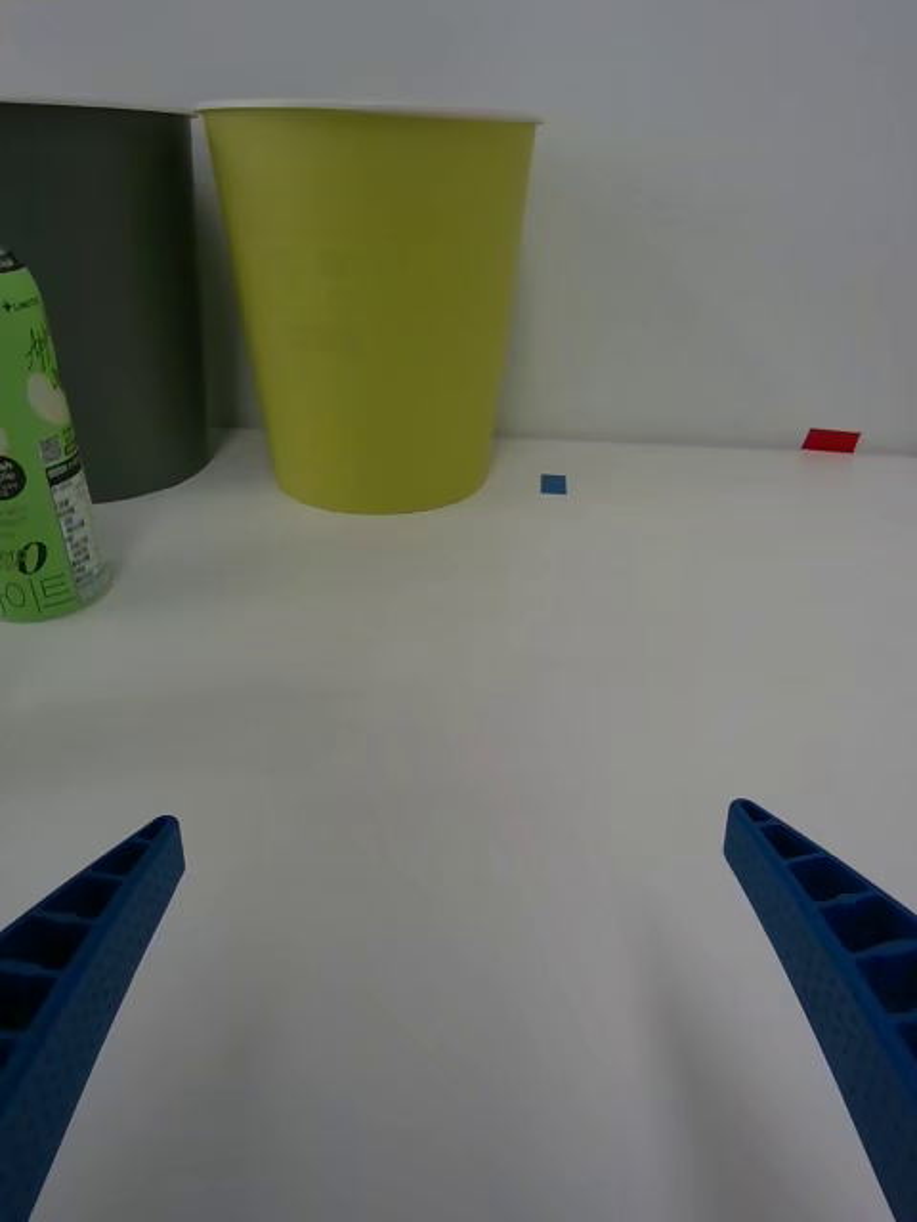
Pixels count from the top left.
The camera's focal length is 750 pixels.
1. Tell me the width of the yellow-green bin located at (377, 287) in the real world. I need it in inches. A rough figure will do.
roughly 7 inches
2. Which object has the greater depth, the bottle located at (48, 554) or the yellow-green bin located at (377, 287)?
the yellow-green bin
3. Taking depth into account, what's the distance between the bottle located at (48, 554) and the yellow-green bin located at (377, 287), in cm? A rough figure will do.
roughly 23 centimeters
